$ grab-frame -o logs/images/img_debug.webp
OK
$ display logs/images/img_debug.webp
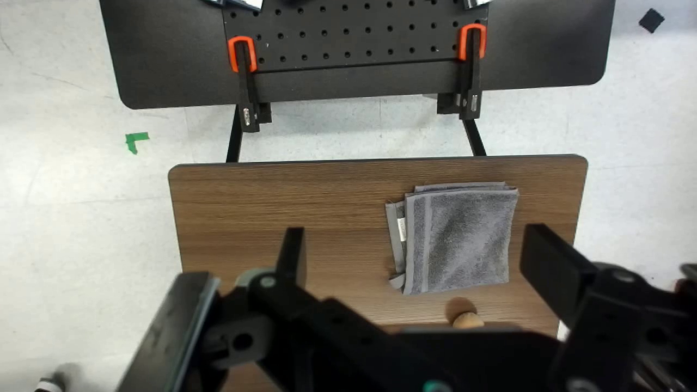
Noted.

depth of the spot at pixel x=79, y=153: 133.2 centimetres
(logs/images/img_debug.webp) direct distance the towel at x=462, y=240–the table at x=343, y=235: 18.2 centimetres
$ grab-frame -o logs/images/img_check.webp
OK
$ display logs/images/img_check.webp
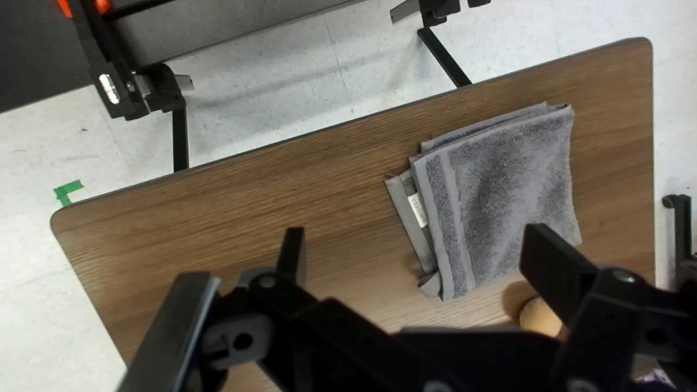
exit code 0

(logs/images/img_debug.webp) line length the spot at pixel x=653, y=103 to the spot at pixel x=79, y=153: 184.7 centimetres
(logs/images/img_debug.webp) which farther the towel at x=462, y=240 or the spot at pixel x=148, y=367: The towel at x=462, y=240
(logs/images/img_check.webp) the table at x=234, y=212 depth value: 40.9 centimetres
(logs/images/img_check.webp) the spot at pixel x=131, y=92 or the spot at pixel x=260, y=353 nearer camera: The spot at pixel x=260, y=353
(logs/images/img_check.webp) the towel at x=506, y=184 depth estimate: 40.5 centimetres
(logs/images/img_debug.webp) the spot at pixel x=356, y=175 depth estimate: 60.0 centimetres
